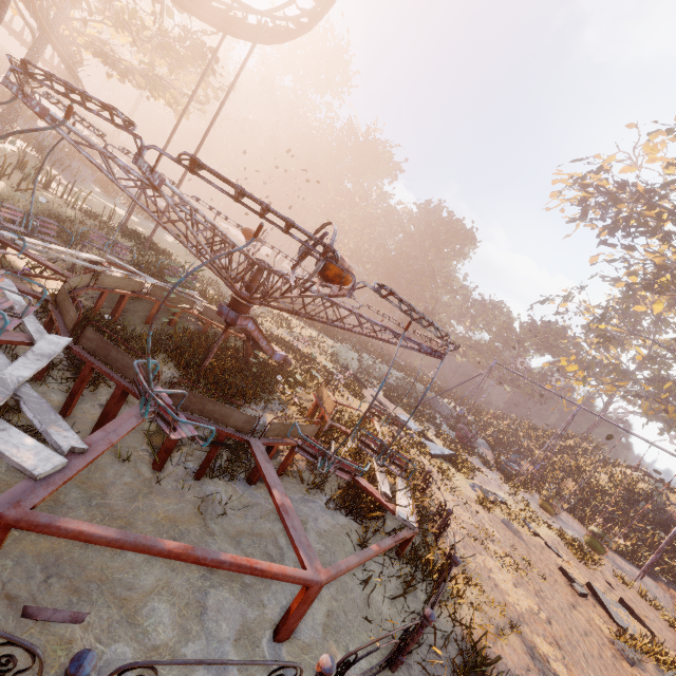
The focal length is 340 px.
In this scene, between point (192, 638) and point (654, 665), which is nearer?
point (192, 638)

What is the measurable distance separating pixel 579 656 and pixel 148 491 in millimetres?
9139

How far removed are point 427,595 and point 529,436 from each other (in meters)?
35.7

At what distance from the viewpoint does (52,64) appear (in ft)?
98.5

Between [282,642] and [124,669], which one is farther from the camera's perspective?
[282,642]

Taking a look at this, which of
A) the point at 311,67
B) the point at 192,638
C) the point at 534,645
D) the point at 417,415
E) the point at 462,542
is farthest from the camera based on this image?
the point at 311,67

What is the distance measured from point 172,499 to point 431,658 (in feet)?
14.8

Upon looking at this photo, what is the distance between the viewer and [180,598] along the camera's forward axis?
3855 mm

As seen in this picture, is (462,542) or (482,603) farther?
(462,542)

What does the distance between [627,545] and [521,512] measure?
10.5 meters

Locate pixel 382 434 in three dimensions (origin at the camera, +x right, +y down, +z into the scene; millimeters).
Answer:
(1336, 2877, 10062)

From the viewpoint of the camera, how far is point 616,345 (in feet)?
141

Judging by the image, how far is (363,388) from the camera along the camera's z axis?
19.4 m

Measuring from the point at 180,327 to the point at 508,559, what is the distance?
11.6 metres

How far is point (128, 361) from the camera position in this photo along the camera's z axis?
17.8ft

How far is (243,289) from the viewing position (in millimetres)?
8383

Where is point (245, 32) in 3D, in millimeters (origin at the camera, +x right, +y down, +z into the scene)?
(-4176, -13818, 15273)

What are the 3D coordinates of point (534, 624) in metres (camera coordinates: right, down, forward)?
(4.08, 5.93, 6.99)

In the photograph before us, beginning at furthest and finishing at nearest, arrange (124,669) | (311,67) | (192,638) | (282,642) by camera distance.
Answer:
1. (311,67)
2. (282,642)
3. (192,638)
4. (124,669)

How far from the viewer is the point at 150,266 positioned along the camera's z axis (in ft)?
48.5

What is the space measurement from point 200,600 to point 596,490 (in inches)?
1103

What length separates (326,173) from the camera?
62344mm

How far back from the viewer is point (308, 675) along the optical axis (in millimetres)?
3873
